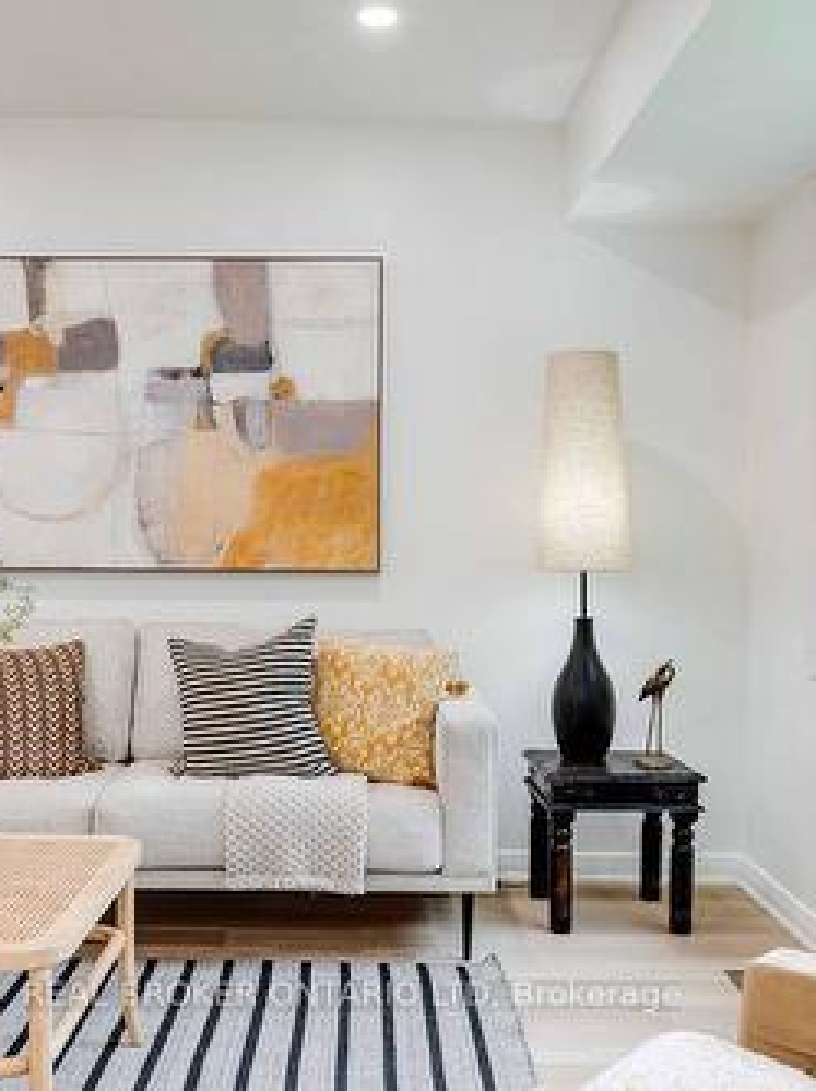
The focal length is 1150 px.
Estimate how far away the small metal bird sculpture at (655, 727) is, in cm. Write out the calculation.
Edge pixels: (663, 661), (651, 766)
Actual span: about 32.6 cm
Apparent span = sqrt((663 - 651)^2 + (766 - 661)^2) = 106 px
Distance = focal length * actual span / apparent span = 1150 * 32.6 / 106 = 353.7 cm
